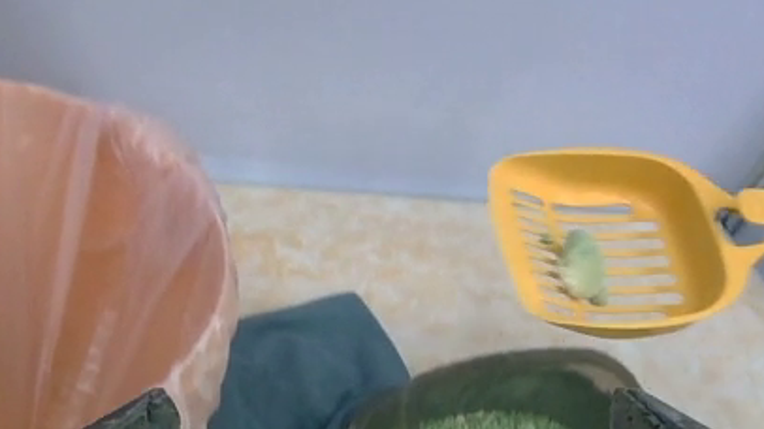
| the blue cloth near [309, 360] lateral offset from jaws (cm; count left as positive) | 7 |
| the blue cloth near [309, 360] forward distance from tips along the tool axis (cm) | 26 |
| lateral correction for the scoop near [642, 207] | right |
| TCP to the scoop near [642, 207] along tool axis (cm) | 20 |
